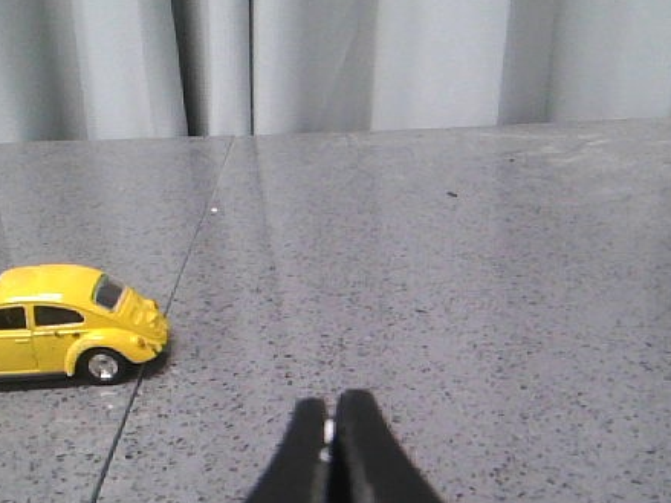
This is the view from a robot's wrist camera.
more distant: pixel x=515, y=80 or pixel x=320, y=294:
pixel x=515, y=80
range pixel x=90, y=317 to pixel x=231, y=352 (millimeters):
62
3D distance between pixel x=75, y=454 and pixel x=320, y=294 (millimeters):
149
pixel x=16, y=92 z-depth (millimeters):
683
